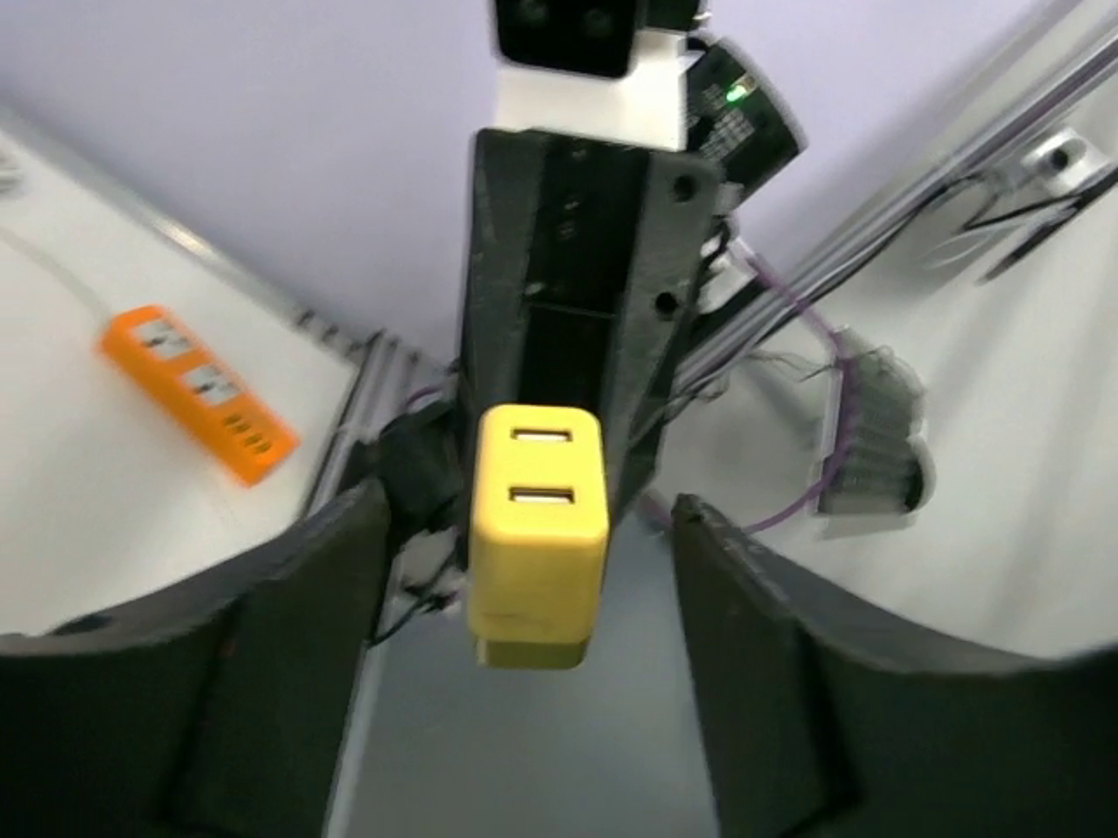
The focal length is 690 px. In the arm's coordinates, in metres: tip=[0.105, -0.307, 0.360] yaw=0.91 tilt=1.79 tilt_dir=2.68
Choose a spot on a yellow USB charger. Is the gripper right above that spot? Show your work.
Yellow USB charger: at (542, 510)
Spot straight below the gripper: (529, 504)
Error right in the image ≈ -0.006 m
Error up in the image ≈ -0.017 m
Image right, in the arm's axes = (cos(yaw), sin(yaw)) = (cos(0.91), sin(0.91)) = (0.614, 0.790)
Image up, in the arm's axes = (-sin(yaw), cos(yaw)) = (-0.790, 0.614)
Move = error right * image right + error up * image up = -0.006 * (0.614, 0.790) + (-0.017) * (-0.790, 0.614) = (0.010, -0.015) m
Target = tip + move = (0.105, -0.307) + (0.010, -0.015) = (0.115, -0.322) m
Length of the move = sqrt(0.010^2 + (-0.015)^2) = 0.018 m
Lined up (within 0.02 m)? 0.018 < 0.02, so yes
